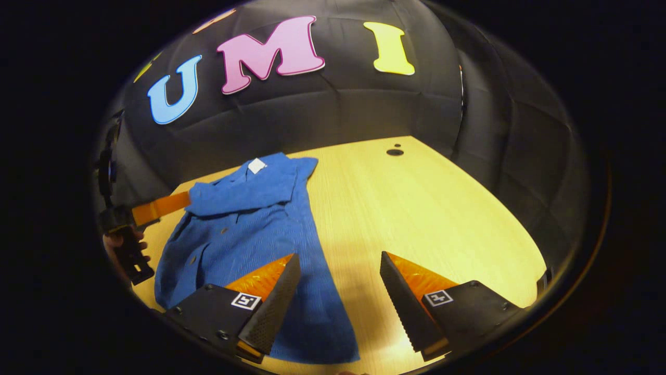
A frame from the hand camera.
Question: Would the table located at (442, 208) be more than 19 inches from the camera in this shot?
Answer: nope

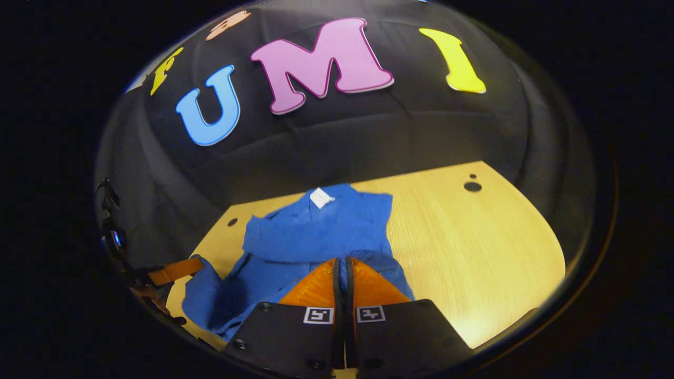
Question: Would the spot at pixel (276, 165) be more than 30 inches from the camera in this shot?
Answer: nope

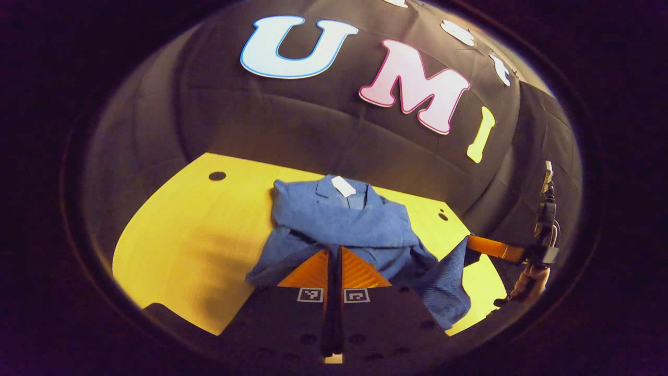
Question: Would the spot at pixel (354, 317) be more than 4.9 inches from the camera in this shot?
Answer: nope

